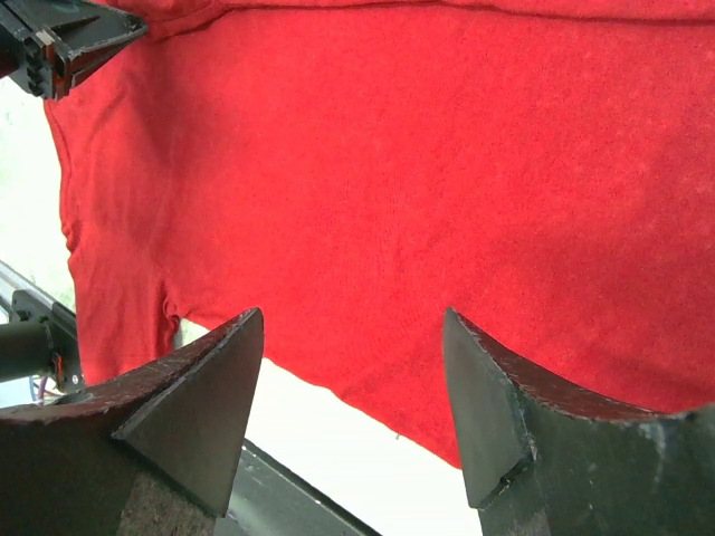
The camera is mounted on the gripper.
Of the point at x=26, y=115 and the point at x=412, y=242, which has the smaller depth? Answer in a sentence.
Out of the point at x=26, y=115 and the point at x=412, y=242, closest to the camera is the point at x=412, y=242.
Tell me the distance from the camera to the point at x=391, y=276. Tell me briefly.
The point at x=391, y=276 sits 272mm from the camera.
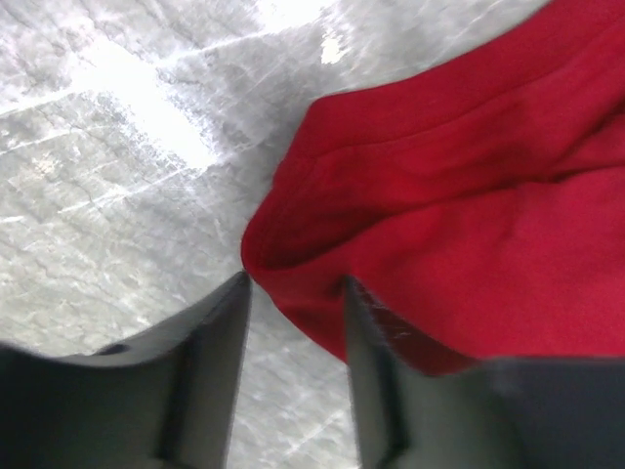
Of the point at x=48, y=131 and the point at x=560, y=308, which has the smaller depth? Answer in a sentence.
Out of the point at x=48, y=131 and the point at x=560, y=308, closest to the camera is the point at x=48, y=131.
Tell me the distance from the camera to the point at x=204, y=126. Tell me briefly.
The point at x=204, y=126 sits 136mm from the camera.
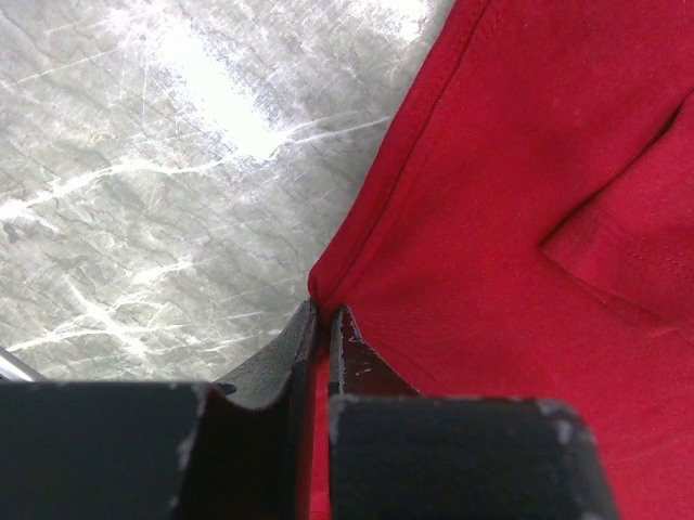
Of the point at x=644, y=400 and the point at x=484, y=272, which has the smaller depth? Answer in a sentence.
Out of the point at x=644, y=400 and the point at x=484, y=272, closest to the camera is the point at x=484, y=272.
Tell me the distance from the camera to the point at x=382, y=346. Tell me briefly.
The point at x=382, y=346 sits 183mm from the camera.
